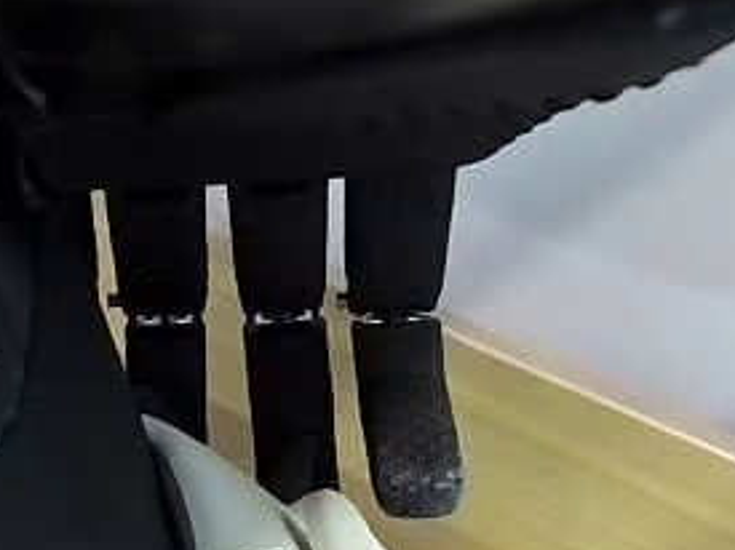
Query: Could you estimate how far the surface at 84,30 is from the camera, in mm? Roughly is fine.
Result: 53
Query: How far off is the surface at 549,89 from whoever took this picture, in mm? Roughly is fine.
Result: 68
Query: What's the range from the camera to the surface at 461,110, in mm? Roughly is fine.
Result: 69
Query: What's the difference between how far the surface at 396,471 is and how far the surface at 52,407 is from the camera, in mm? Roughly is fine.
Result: 78
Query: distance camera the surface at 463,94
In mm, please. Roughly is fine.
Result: 67
